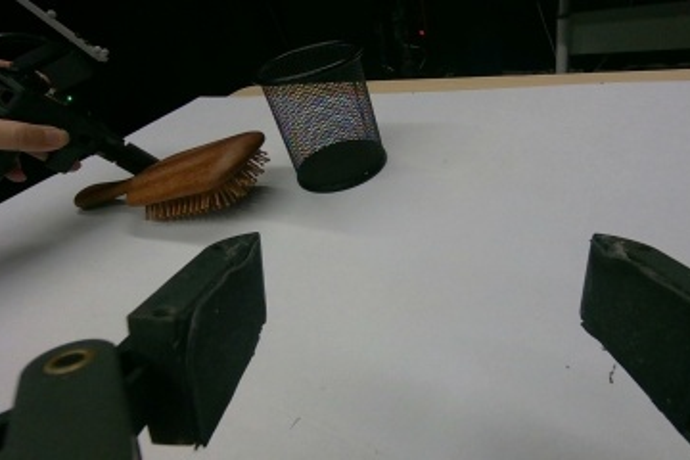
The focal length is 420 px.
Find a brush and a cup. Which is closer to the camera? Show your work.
Brush: at (196, 173), depth ≈ 34.1 cm
Cup: at (324, 115), depth ≈ 30.8 cm
Depths: 30.8 < 34.1
Closer to the camera: cup
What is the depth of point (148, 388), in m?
0.064
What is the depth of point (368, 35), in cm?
171.1
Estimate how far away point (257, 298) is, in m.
0.089
